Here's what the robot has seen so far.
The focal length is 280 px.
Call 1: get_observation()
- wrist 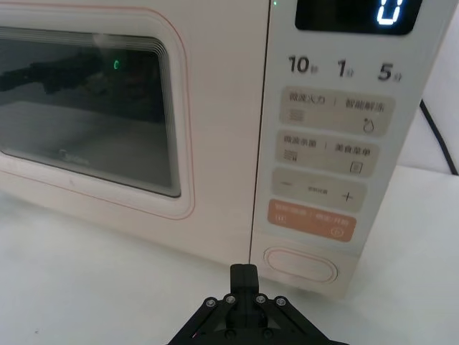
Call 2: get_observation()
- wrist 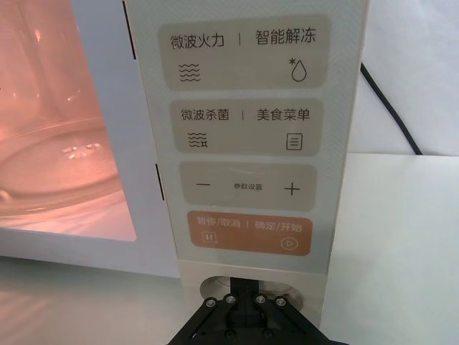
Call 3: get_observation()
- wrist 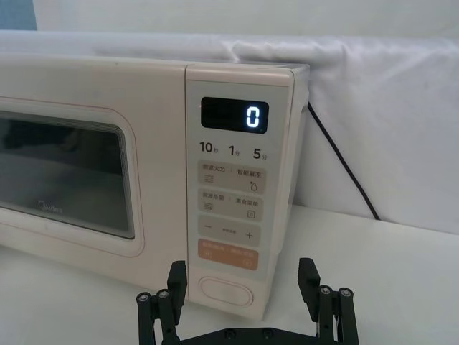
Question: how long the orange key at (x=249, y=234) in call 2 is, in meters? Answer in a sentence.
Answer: I'd put the orange key at (x=249, y=234) in call 2 at 0.059 meters.

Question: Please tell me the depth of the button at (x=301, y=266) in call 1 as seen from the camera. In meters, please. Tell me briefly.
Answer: Close to 0.223 meters.

